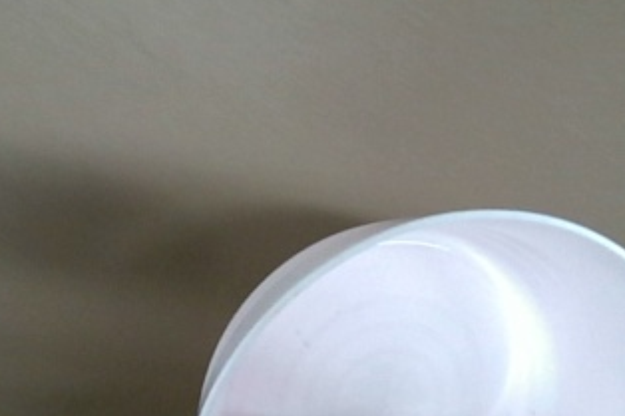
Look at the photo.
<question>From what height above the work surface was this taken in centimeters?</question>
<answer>26.9</answer>
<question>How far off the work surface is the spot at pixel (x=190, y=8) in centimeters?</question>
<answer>0.0</answer>
